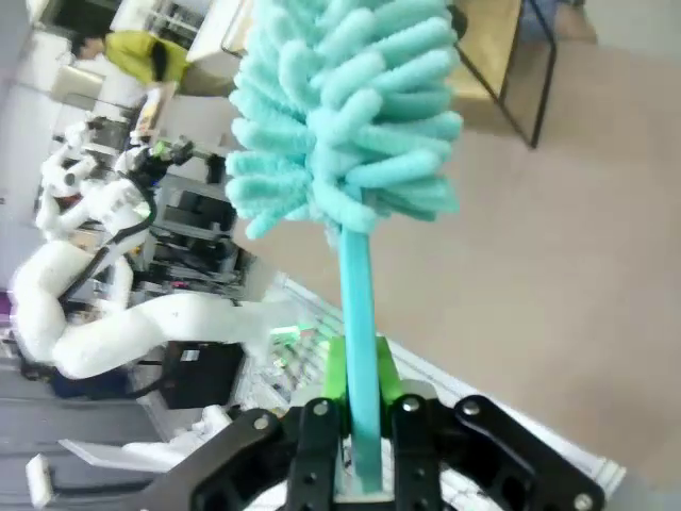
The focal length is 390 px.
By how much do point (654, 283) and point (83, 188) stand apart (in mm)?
2130

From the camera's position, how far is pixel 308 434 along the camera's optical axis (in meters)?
0.093

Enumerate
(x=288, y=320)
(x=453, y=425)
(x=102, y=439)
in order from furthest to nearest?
(x=102, y=439), (x=288, y=320), (x=453, y=425)

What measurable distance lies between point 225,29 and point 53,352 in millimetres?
1577

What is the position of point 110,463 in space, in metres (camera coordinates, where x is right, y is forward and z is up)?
(-0.478, 0.614, -0.414)

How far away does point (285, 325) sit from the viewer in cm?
101.3

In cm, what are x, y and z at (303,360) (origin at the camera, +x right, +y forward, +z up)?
(-10.1, 101.4, -26.3)

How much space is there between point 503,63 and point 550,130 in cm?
16.2

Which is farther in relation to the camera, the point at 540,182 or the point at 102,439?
the point at 102,439

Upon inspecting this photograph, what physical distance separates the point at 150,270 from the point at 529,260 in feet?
7.228

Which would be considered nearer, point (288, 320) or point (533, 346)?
point (533, 346)

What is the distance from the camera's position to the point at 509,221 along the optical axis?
550 mm

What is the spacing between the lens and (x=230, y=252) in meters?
2.499

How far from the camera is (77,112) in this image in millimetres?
4414

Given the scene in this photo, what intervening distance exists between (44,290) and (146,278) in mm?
1707

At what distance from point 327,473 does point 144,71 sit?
2600 mm

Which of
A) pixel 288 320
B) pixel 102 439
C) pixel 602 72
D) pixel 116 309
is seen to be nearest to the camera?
pixel 602 72

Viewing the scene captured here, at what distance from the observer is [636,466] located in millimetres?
348

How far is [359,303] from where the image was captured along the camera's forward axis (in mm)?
111

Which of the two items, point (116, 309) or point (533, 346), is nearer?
point (533, 346)

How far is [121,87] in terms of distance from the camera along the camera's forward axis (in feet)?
15.712

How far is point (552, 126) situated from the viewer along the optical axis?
509 millimetres

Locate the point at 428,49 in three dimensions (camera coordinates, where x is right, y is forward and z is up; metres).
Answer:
(0.026, 0.098, 0.063)
